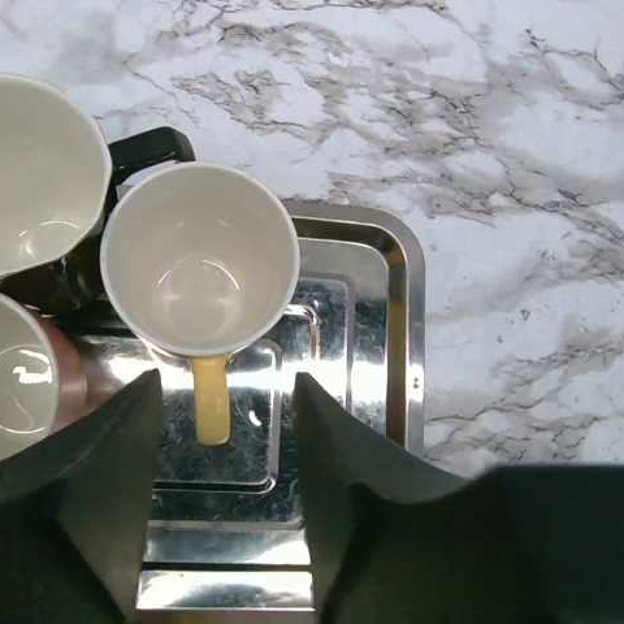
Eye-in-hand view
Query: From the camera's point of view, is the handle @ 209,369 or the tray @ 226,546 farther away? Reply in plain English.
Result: Given the tray @ 226,546 and the handle @ 209,369, the farther one from the lens is the tray.
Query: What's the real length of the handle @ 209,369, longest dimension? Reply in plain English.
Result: The estimated length of the handle @ 209,369 is 3.7 centimeters.
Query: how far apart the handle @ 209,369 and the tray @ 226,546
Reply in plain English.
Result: Between the handle @ 209,369 and the tray @ 226,546, the distance is 13.8 centimeters.
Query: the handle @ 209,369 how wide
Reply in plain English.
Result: A grasp on the handle @ 209,369 requires a jaw opening of about 1.3 centimeters.
